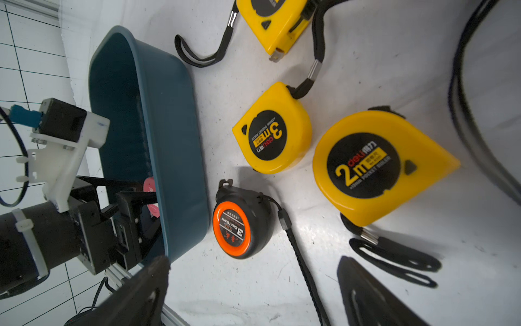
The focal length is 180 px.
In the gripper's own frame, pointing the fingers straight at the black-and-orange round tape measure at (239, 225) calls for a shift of 12 millimeters to the left and 24 millimeters down.
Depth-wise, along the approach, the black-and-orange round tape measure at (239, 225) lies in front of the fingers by 53 millimeters.
